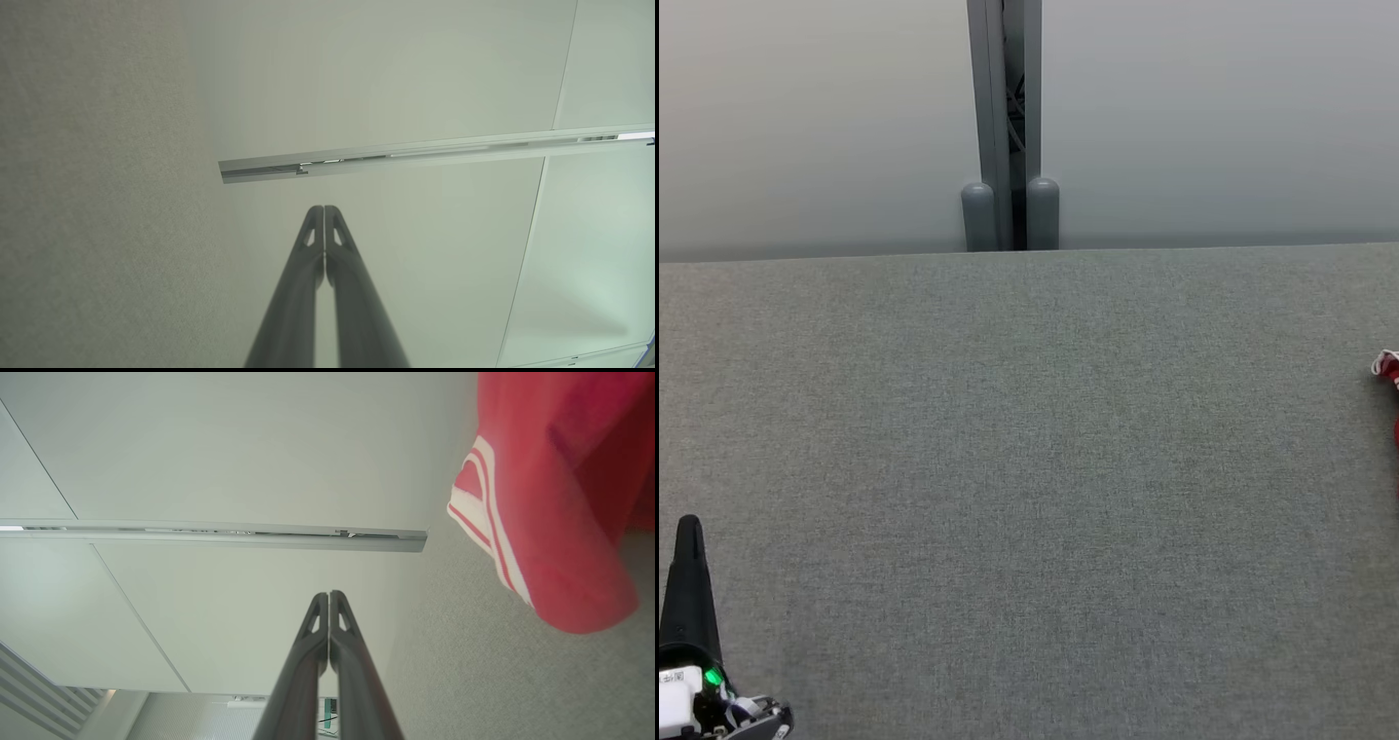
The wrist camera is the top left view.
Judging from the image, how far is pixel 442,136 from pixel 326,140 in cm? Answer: Approx. 33.1 centimeters.
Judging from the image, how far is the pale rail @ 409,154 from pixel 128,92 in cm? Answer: Approx. 67.2 centimeters.
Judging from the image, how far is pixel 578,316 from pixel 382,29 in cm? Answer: Approx. 138.4 centimeters.
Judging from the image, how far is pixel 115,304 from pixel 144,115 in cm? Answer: Approx. 15.7 centimeters.
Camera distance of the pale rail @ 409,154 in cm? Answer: Approx. 73.7 centimeters.
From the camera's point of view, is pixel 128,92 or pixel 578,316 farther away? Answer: Pixel 578,316.
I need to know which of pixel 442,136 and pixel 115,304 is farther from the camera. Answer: Pixel 442,136.
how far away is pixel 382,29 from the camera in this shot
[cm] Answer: Approx. 61.2 centimeters.
